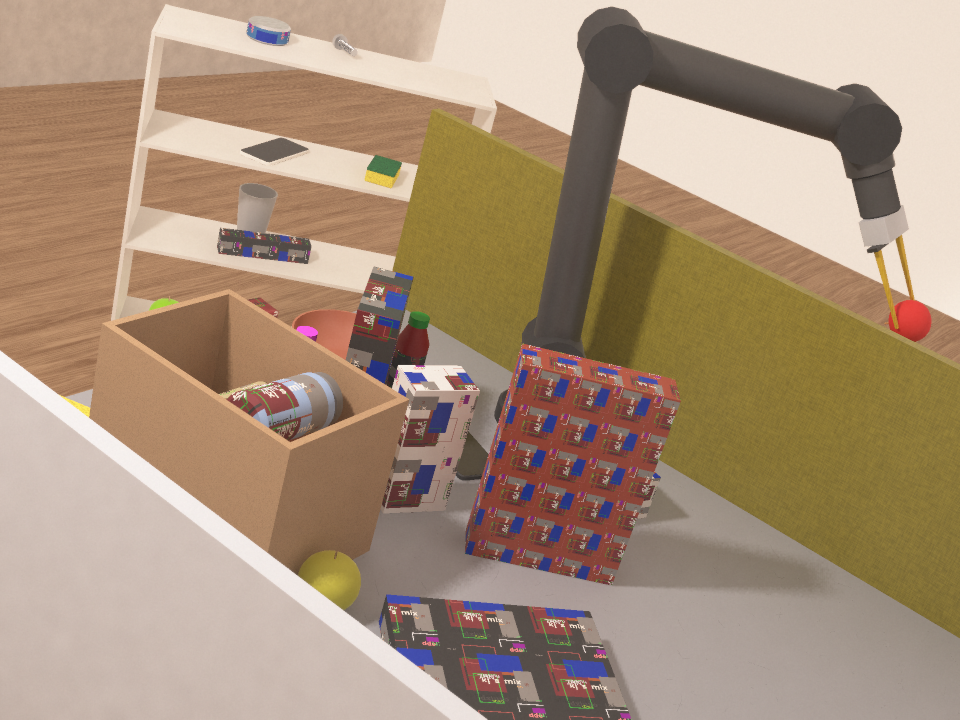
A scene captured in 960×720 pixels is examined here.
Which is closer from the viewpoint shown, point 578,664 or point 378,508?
point 578,664

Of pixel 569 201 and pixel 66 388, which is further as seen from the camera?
pixel 66 388

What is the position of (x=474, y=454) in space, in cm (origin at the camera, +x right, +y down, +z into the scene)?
(-0.8, 13.4, 186.8)

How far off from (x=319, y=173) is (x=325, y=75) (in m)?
3.905

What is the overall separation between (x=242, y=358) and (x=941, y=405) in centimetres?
91.0

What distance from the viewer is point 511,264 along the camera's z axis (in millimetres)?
2092

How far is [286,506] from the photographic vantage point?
55.60 inches

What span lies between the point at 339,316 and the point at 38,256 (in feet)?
7.438

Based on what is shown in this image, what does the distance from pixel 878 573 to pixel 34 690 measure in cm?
117.3

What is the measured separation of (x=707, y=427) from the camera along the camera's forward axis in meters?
1.945

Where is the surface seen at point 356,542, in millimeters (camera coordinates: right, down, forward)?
(-149, 220, 1582)

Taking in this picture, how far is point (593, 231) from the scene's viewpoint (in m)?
1.825

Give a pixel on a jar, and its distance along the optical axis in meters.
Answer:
[293,404], 1.474 meters

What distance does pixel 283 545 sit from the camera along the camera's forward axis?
1446 millimetres

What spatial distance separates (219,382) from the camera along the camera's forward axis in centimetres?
169.1

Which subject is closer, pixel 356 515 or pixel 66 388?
pixel 356 515

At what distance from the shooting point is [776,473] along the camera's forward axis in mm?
1893

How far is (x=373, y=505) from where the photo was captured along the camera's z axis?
1.573 metres
